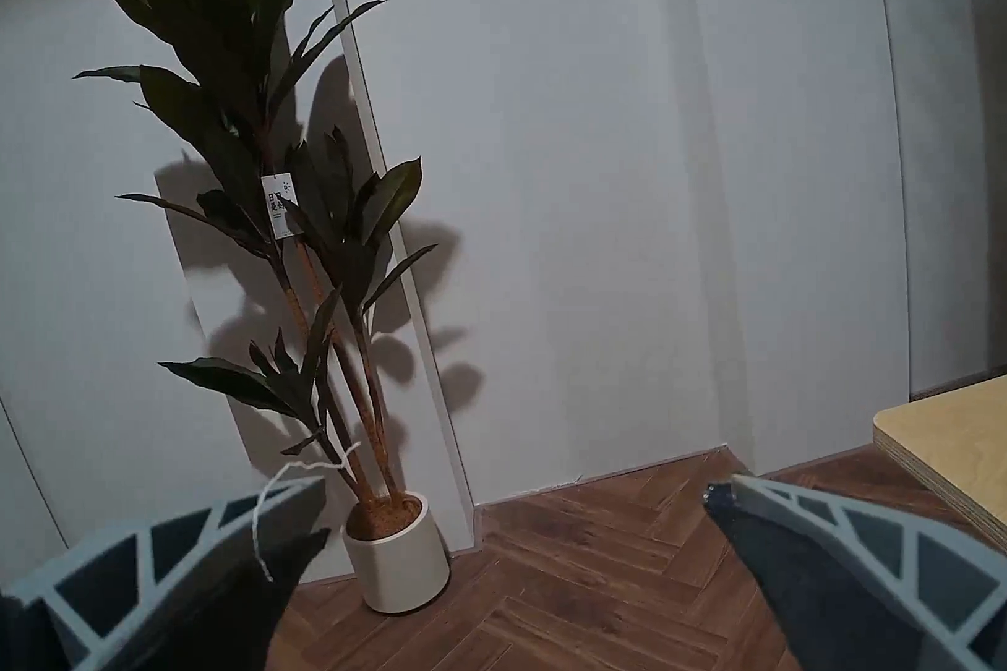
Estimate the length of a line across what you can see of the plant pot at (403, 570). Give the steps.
True span ~ 21.4 cm
Edges: (355, 572), (442, 539)
Span in the image = sqrt((442 - 355)**2 + (572 - 539)**2) = 93 px
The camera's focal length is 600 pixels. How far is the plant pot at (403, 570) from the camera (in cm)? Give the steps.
Distance from the camera = focal length * true span / span in the image = 600 * 21.4 / 93 = 138.1 cm
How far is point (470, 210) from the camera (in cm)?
157.3
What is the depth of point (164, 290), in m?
1.521
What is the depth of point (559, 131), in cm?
154.5
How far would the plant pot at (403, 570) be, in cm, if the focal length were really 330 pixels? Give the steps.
Distance from the camera = focal length * true span / span in the image = 330 * 21.4 / 93 = 75.9 cm
